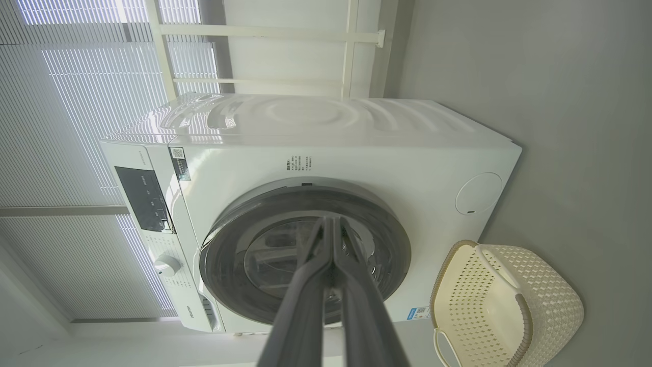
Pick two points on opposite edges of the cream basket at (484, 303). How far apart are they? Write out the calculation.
Actual size ≈ 30.4 cm
Endpoints: (430, 303), (581, 303)
Apparent size = 581 - 430 = 151 px
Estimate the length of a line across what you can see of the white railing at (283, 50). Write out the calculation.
Actual size ≈ 89.3 cm
Endpoints: (156, 50), (353, 50)
Apparent size = 353 - 156 = 197 px
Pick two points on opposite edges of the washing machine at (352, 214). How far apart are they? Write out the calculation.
Actual size ≈ 79.5 cm
Endpoints: (130, 212), (489, 216)
Apparent size = sqrt((489 - 130)^2 + (216 - 212)^2) = 359 px
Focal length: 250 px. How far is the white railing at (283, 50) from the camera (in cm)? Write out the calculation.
Depth = focal length * actual size / apparent size = 250 * 89.3 / 197 = 113.3 cm
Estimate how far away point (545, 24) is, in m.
0.46
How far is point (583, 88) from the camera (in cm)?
40.1
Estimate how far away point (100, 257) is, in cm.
185.3
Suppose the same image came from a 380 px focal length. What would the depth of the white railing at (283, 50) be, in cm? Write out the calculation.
Depth = focal length * actual size / apparent size = 380 * 89.3 / 197 = 172.3 cm
